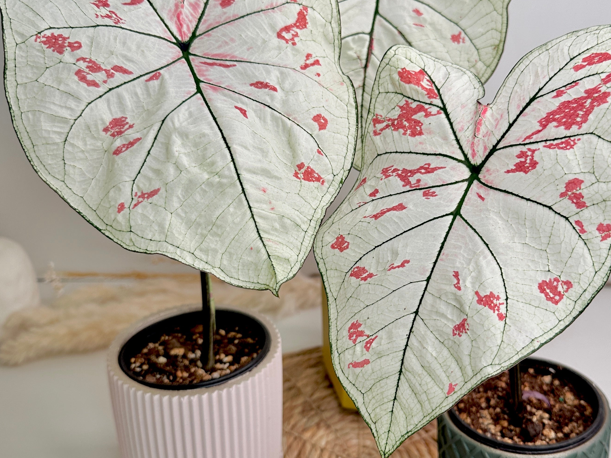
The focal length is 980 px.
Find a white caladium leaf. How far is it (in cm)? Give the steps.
Location: (476, 221)
Opposite edges: (356, 405), (608, 25)
Apparent size = √((608 − 356)² + (405 − 25)²) = 456 px
True size ≈ 29.0 cm
Distance = focal length × true size / apparent size = 980 × 29.0 / 456 = 62.3 cm
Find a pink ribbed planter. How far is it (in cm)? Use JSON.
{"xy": [200, 443], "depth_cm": 77.4}
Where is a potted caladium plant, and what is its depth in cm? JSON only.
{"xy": [182, 167], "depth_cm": 61.4}
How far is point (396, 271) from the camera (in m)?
0.626
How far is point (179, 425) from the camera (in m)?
0.764
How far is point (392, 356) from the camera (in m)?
0.607
